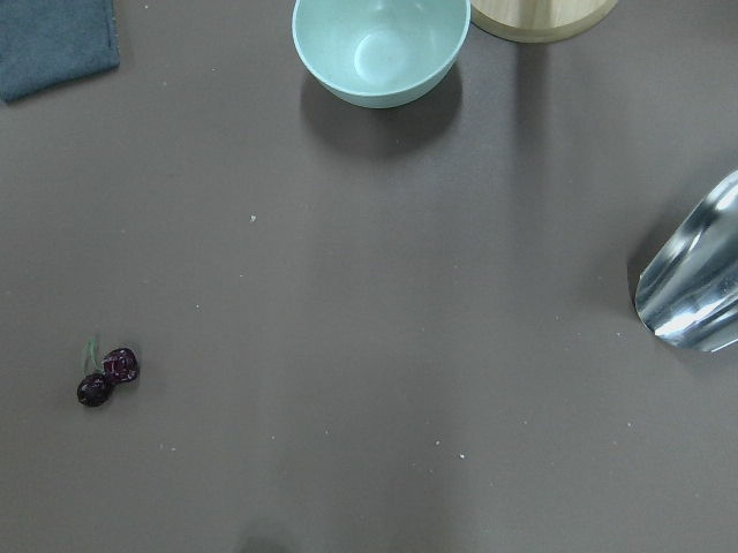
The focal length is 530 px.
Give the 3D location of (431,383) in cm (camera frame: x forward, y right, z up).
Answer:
(39.8, 4.6, -8.1)

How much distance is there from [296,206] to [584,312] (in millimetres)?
238

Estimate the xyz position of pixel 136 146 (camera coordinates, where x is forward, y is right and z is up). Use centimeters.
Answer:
(47.0, -20.6, 11.3)

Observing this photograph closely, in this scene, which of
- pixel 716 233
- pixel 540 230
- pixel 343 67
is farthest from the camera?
pixel 343 67

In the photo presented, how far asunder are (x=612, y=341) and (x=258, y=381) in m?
0.266

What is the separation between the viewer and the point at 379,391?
401 mm

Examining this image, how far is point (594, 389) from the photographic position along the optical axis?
382 mm

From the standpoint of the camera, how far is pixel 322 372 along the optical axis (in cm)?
40.9

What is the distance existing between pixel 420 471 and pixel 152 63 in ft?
1.381

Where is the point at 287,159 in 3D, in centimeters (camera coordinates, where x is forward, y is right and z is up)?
(44.9, -7.0, 9.7)

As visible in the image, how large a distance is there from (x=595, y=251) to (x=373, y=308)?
0.173 meters

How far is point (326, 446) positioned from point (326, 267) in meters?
0.137

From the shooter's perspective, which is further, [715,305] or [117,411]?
[117,411]

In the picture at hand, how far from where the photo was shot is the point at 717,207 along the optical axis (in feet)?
1.183

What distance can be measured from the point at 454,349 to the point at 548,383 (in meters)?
0.071

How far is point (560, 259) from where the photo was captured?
404mm

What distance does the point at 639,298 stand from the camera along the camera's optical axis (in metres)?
0.380

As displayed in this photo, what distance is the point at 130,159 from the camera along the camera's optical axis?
1.537 ft

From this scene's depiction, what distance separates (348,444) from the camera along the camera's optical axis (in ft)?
1.300

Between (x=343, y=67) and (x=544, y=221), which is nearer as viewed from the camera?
(x=544, y=221)

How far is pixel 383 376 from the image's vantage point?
1.322ft

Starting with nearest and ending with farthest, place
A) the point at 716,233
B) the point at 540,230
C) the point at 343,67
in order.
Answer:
the point at 716,233, the point at 540,230, the point at 343,67
